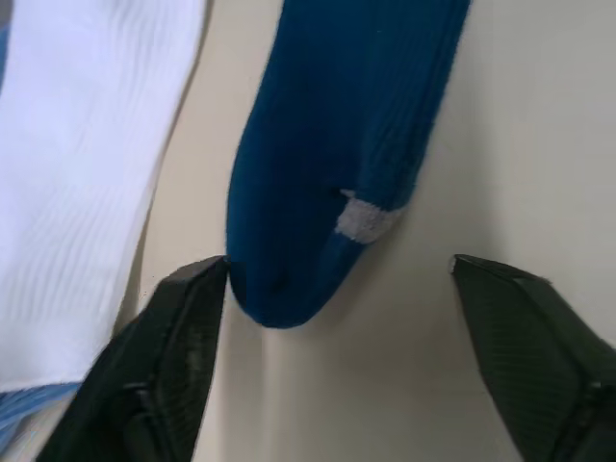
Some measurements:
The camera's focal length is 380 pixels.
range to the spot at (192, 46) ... 14.8 centimetres
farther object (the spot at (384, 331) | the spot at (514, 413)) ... the spot at (384, 331)
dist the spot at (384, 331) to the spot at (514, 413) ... 3.4 centimetres
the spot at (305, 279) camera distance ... 9.9 centimetres
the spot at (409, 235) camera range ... 9.9 centimetres
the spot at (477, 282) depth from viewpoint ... 8.7 centimetres
